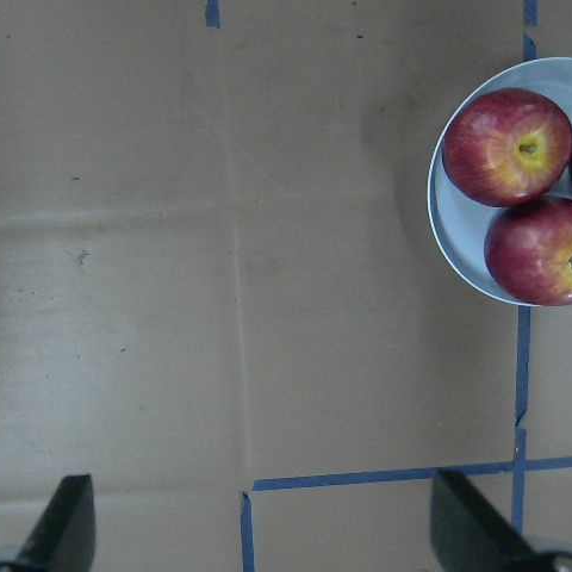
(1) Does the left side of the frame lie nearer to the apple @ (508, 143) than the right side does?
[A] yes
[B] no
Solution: B
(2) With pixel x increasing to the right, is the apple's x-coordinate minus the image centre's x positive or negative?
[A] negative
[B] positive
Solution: B
